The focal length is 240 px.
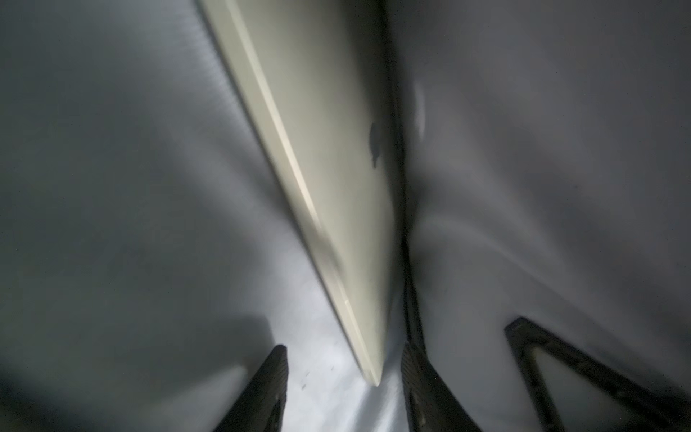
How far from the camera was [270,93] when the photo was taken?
6.9 centimetres

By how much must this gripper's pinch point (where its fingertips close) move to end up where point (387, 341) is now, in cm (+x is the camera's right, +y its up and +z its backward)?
(3.5, -4.5, -10.0)

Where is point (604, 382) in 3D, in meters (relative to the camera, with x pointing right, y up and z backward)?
(0.121, -0.073, -0.112)

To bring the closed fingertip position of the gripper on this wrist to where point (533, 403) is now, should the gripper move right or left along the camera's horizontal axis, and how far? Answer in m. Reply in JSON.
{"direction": "right", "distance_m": 0.106}

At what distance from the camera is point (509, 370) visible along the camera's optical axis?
0.499ft

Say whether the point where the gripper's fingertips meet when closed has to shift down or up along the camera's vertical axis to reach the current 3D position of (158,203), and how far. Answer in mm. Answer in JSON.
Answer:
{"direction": "up", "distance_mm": 53}

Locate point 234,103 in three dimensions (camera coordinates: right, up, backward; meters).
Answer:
(-0.032, 0.030, -0.069)

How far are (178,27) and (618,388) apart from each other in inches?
8.06

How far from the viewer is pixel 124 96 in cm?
5.1

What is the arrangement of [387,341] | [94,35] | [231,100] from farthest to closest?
[387,341] → [231,100] → [94,35]

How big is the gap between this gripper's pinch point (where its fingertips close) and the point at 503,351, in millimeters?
122

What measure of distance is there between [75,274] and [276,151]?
54mm

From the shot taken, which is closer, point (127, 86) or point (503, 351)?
point (127, 86)

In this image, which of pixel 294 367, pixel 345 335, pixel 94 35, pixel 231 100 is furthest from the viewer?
pixel 345 335

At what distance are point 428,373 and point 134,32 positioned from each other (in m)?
0.11

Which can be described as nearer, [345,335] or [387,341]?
[345,335]

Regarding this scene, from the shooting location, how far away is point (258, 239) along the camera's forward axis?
0.286 ft

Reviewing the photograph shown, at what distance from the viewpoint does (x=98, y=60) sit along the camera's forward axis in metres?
0.05

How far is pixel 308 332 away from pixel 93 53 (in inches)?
4.48

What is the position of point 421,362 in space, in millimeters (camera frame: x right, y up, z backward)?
(25, -45, -79)

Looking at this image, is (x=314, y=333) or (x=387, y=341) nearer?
(x=314, y=333)

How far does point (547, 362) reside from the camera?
127 mm

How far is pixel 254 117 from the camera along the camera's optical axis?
0.07 metres

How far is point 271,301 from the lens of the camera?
0.10m

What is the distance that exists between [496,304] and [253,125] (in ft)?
0.56

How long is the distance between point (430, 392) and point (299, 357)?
67mm

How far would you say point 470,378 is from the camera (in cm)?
18.1
